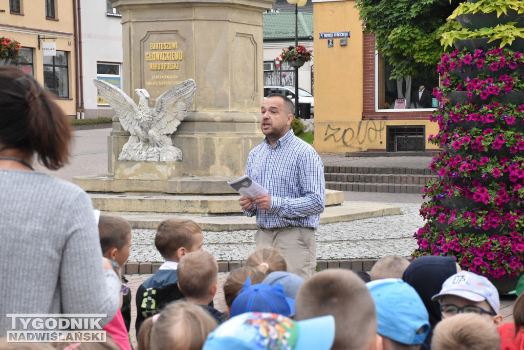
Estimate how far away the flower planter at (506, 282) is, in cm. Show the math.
Edge pixels: (488, 277), (523, 274)
True span: about 31.6 cm
Span in pixels = sqrt((523 - 488)^2 + (277 - 274)^2) = 35 px
Focal length: about 740 px
Depth = focal length * true span / span in pixels = 740 * 31.6 / 35 = 668.1 cm
